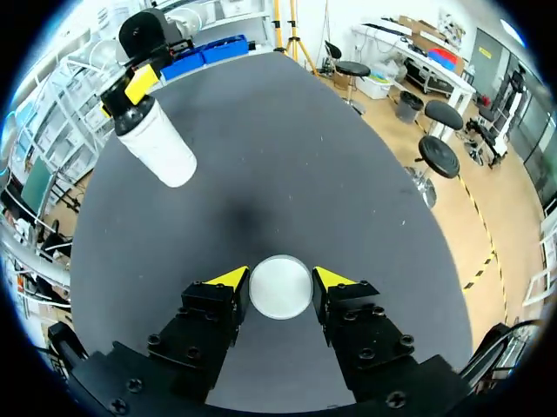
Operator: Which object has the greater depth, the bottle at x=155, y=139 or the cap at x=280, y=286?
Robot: bottle
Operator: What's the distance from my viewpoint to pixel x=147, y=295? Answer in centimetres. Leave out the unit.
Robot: 16.0
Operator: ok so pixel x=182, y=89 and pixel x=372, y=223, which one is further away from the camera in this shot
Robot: pixel x=182, y=89
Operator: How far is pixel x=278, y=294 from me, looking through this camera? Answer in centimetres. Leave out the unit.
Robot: 9.0
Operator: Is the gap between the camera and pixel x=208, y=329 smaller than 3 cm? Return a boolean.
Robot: False
